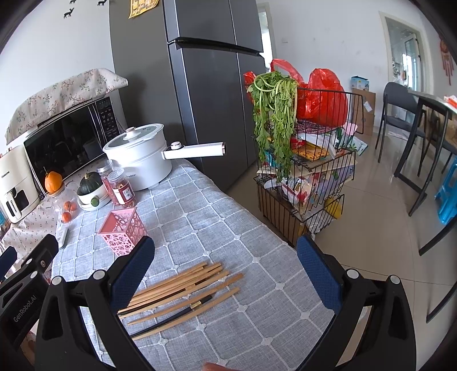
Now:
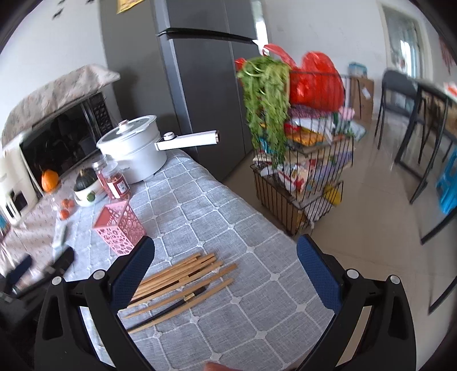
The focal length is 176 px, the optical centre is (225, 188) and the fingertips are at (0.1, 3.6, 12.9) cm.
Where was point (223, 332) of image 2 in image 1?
[230, 339]
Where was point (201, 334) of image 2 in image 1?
[207, 341]
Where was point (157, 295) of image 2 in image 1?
[162, 302]
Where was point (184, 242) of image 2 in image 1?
[190, 251]
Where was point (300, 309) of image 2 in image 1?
[304, 317]
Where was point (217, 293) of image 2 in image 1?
[224, 302]
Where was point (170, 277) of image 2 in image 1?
[176, 286]
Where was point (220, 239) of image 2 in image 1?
[227, 249]
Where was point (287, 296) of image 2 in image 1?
[292, 304]
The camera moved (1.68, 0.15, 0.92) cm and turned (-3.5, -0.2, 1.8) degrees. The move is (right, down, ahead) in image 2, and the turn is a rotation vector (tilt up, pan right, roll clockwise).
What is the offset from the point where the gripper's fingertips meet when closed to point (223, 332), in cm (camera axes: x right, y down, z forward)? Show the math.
In image 1: (230, 339)
Lens distortion: too large to triangulate
Depth by eye ≈ 19.1 cm
Right of the camera ≈ -0.2 cm
Down from the camera ≈ 20.7 cm
Offset = (right, down, depth) − fingertips = (-0.2, 20.7, 19.1) − (0.1, 3.6, 12.9) = (-0.3, 17.1, 6.2) cm
Would the fingertips close on that exact spot? no
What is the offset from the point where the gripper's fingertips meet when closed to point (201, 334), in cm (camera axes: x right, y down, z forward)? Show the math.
In image 1: (207, 341)
Lens distortion: too large to triangulate
Depth by eye ≈ 19.1 cm
Right of the camera ≈ -3.6 cm
Down from the camera ≈ 21.4 cm
Offset = (right, down, depth) − fingertips = (-3.6, 21.4, 19.1) − (0.1, 3.6, 12.9) = (-3.7, 17.8, 6.2) cm
Would the fingertips close on that exact spot? no
